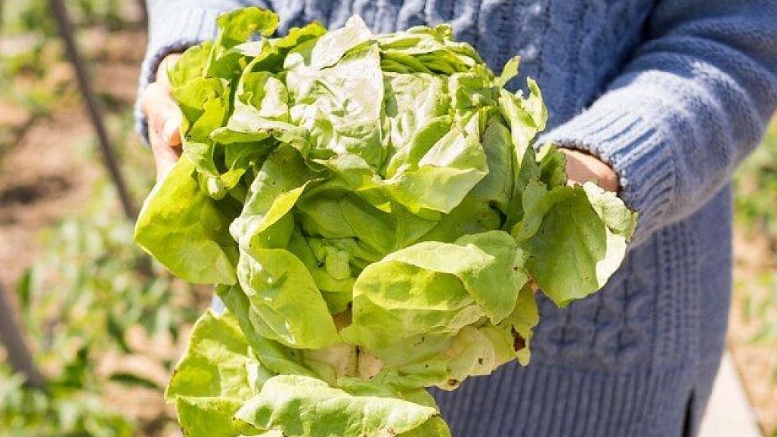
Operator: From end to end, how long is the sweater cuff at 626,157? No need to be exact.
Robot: 107 millimeters
